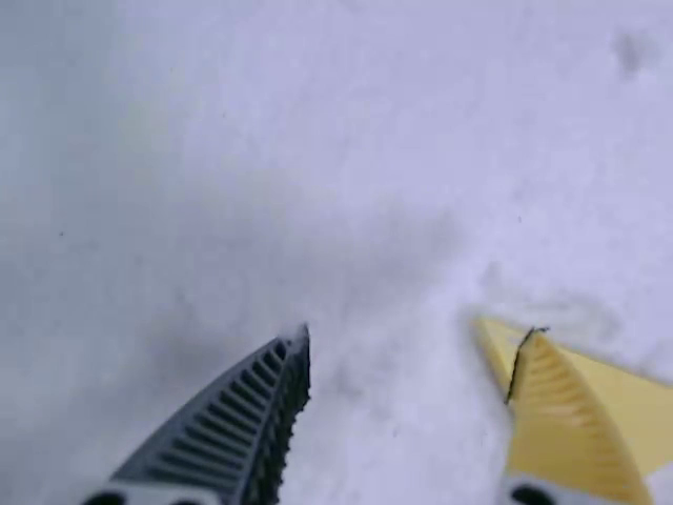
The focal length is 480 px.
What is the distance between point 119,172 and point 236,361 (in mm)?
62

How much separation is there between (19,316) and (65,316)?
12 millimetres

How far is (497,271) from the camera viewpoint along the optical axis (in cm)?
14.6

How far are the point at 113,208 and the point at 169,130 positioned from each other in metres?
0.027

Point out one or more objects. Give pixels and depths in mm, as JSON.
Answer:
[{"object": "white table", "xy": [317, 157], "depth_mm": 141}]

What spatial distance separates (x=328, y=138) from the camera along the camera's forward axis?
14.1 cm

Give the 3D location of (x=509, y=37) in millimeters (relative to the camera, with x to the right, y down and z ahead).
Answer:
(57, -65, 148)

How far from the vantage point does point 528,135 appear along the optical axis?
0.489 ft

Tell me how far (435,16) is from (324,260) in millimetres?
81

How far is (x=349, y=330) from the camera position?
14.0cm

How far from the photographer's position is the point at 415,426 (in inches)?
5.63

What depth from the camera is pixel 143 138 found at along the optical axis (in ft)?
0.445

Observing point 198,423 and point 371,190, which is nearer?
point 198,423

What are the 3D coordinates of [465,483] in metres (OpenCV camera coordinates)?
(0.042, 0.071, 0.145)

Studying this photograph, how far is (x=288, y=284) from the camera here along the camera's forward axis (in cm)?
13.9

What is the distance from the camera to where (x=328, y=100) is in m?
0.142

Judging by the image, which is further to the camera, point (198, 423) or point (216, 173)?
point (216, 173)
